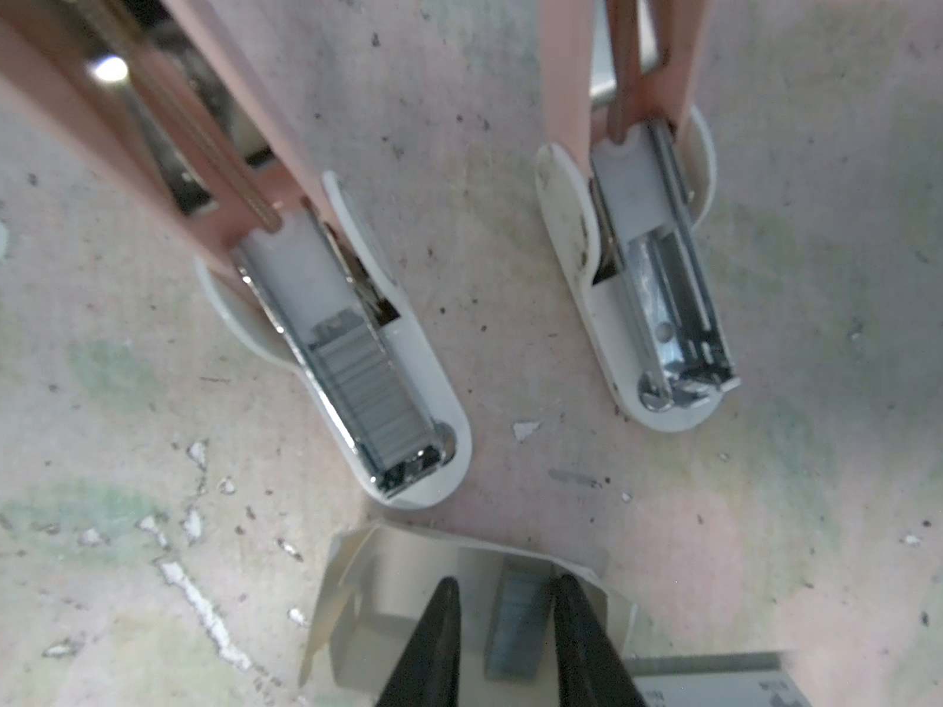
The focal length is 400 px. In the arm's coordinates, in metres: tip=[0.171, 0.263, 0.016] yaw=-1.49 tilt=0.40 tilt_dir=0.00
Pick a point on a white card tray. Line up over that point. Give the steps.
White card tray: at (381, 588)
Spot straight below the gripper: (498, 597)
Gap right in the picture: about -0.028 m
Gap up in the picture: about 0.001 m
Picture right, in the arm's axes = (cos(yaw), sin(yaw)) = (cos(-1.49), sin(-1.49)) = (0.081, -0.997)
Picture up, in the arm's axes = (-sin(yaw), cos(yaw)) = (0.997, 0.081)
Move = gap right * picture right + gap up * picture up = -0.028 * (0.081, -0.997) + 0.001 * (0.997, 0.081) = (-0.001, 0.028) m
New position = tip + move = (0.171, 0.263) + (-0.001, 0.028) = (0.170, 0.291) m
Distance to move = sqrt((-0.001)^2 + 0.028^2) = 0.028 m
Already lined up (within 0.02 m)? 0.028 >= 0.02, so no
